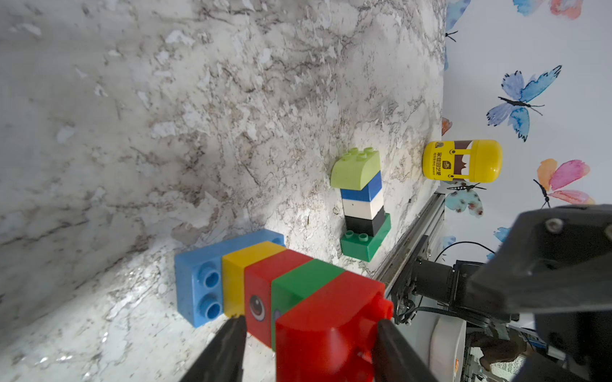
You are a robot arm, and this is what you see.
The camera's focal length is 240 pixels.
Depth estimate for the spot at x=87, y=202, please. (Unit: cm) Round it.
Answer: 10
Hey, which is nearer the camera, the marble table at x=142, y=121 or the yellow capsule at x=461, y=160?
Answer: marble table
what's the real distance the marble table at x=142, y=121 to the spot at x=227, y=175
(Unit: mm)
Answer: 49
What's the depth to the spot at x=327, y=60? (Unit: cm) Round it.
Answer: 21
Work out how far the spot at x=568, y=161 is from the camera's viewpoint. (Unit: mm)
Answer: 528
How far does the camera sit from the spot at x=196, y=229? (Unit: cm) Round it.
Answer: 13
